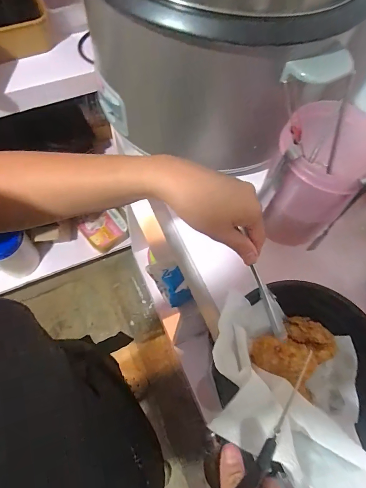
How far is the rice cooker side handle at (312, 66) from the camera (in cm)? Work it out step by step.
Endpoints: (279, 80), (354, 63)
Actual size ~ 8.3 cm
Apparent size = sqrt((354 - 279)**2 + (80 - 63)**2) = 77 px
Focal length ~ 320 px
Depth = focal length * actual size / apparent size = 320 * 8.3 / 77 = 34.5 cm
